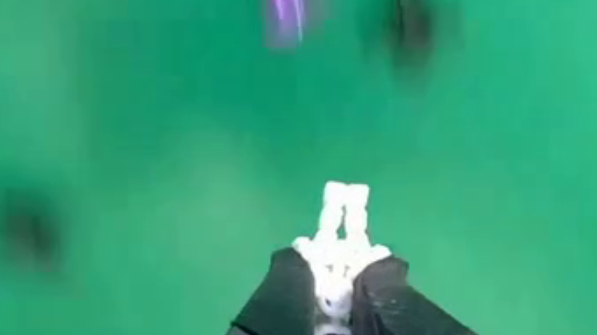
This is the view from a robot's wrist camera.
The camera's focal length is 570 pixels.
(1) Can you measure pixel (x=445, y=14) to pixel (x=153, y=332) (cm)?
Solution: Around 14.9 cm.
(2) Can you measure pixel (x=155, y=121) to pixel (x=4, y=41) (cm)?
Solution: Around 5.2 cm.
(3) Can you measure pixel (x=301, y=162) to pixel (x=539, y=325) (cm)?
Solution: Around 11.4 cm.
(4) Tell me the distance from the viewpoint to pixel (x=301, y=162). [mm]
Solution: Around 196 mm.
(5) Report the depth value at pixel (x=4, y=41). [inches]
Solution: Around 7.0 in.
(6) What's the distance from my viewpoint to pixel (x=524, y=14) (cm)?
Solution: Around 19.2 cm.
